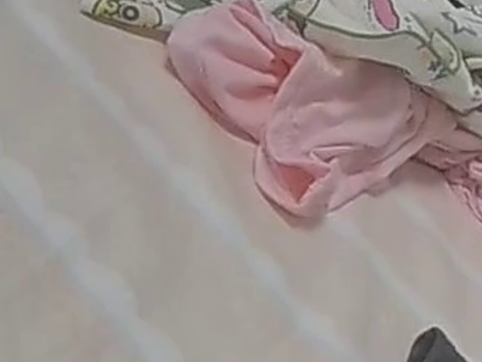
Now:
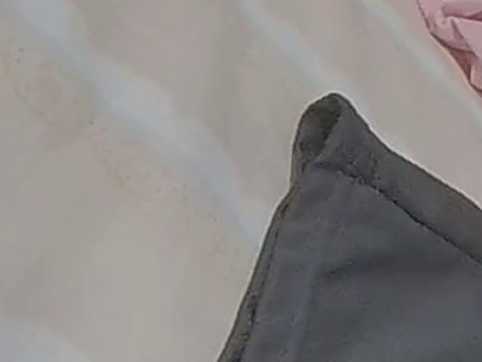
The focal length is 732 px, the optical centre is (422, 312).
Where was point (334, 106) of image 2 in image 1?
[434, 335]
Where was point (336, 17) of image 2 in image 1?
[440, 280]
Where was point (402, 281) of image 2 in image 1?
out of view
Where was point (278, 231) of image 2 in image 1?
out of view
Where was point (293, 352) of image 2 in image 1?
out of view
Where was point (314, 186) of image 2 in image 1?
out of view
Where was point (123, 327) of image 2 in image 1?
out of view
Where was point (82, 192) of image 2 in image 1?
out of view
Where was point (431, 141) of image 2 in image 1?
out of view
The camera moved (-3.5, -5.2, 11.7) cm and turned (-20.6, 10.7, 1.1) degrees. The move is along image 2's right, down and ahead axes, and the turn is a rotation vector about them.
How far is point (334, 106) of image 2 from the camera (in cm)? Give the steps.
In image 1: (434, 335)
Lens distortion: too large to triangulate
Depth by eye ≈ 22.5 cm
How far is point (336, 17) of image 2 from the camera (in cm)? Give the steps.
In image 1: (440, 280)
Lens distortion: too large to triangulate
Depth by eye ≈ 27.4 cm
